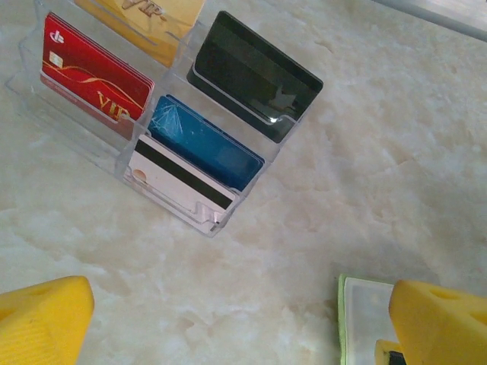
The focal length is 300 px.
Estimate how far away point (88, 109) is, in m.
0.236
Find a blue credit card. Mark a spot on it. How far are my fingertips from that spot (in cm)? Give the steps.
Where the fingertips would meet: at (241, 294), depth ≈ 9.4 cm
Blue credit card: at (176, 125), depth ≈ 22.0 cm
Forward = object depth - fingertip depth = 22.0 - 9.4 = 12.6 cm
Right of the fingertips ≈ -4.6 cm
Down from the fingertips ≈ -7.8 cm
Total distance = √(forward² + right² + down²) = √(12.6² + (-4.6)² + (-7.8)²) = 15.5 cm
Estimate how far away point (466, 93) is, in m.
0.441
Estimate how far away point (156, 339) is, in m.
0.229
